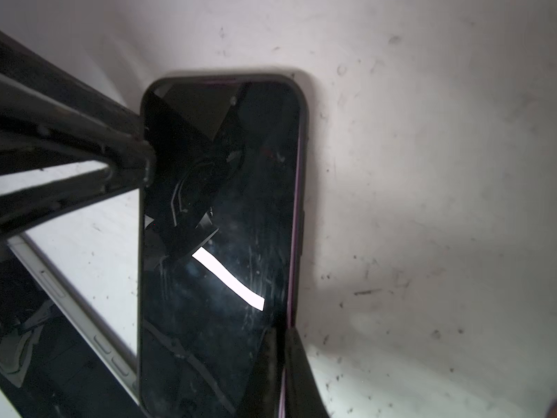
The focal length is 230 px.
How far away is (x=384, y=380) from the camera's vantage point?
9.6 centimetres

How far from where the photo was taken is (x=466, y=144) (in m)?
0.079

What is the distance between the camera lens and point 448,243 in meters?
0.085

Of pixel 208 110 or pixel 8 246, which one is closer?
pixel 208 110

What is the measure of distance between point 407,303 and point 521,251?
4.2cm

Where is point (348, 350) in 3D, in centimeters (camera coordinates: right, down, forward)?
(2.9, 5.4, 9.7)

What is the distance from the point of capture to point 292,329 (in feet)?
0.295

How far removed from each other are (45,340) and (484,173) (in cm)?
21.2

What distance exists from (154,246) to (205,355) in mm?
49

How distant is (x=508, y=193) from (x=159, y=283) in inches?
5.43

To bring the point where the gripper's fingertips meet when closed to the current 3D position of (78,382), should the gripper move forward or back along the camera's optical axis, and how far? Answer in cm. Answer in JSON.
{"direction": "forward", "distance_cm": 2.9}

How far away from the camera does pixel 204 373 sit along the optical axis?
103 mm

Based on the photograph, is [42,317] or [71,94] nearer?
[71,94]

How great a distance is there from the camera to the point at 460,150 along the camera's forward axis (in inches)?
3.15

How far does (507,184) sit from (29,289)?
0.217m

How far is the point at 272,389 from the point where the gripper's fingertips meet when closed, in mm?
30

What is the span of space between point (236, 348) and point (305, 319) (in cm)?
3.1

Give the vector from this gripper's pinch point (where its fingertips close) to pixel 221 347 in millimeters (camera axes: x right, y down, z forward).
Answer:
(-24, 5, 4)

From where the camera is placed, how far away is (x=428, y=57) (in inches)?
3.07

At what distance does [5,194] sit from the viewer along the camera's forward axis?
0.068 metres

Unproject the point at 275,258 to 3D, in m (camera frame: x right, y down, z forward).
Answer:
(-0.001, 0.018, 0.089)

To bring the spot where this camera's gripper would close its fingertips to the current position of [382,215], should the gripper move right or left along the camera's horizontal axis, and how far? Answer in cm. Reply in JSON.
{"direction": "right", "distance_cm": 3.9}

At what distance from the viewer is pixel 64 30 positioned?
0.100 meters

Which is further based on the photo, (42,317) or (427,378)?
(42,317)

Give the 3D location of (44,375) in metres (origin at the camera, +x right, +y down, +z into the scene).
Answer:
(-0.125, 0.083, 0.128)
